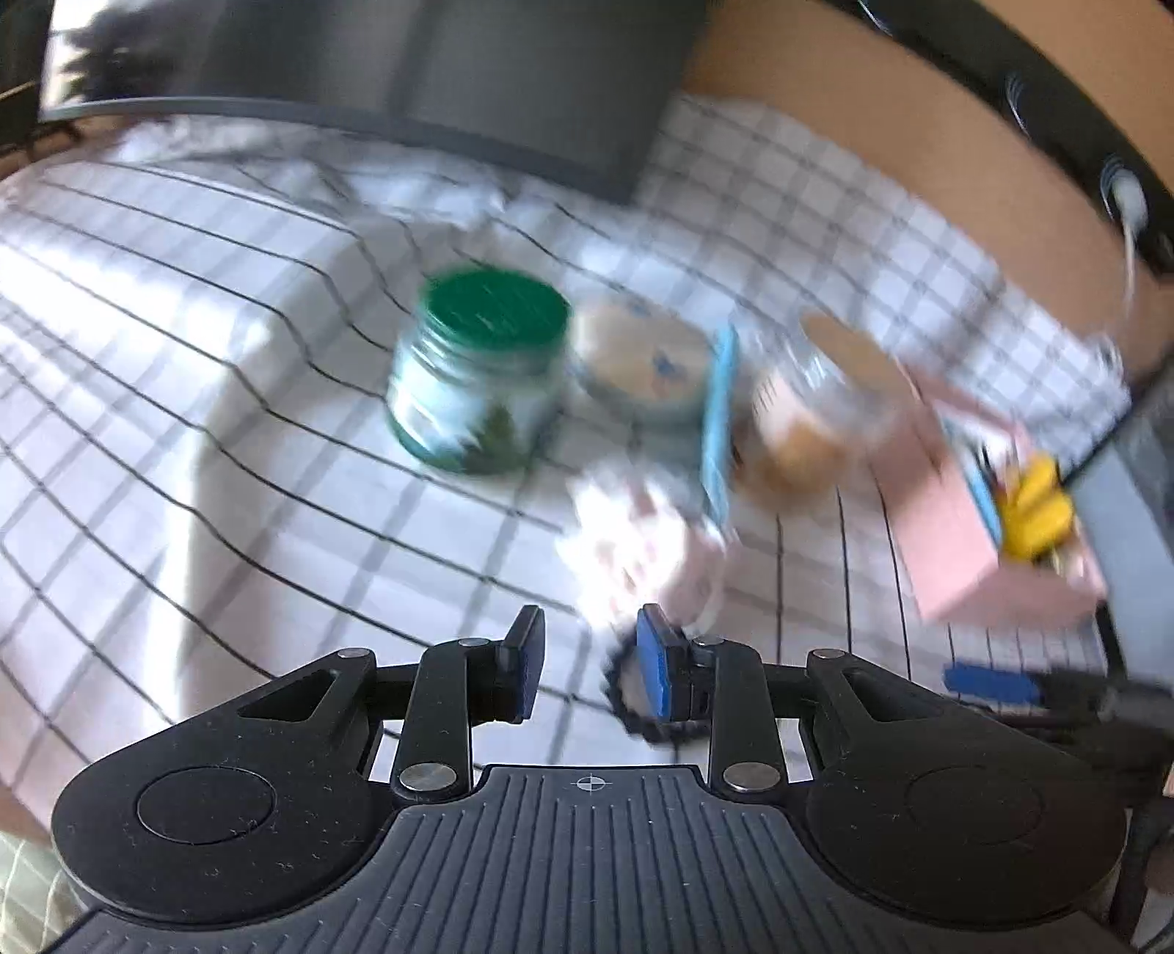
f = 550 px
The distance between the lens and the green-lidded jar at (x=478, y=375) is 8.3 in.
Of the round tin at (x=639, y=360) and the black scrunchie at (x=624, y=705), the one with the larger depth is the round tin.
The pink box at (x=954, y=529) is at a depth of 11.3 in.
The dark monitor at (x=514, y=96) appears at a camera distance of 11.3 in.
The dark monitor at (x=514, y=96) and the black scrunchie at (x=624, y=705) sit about 14.1 in from each other.
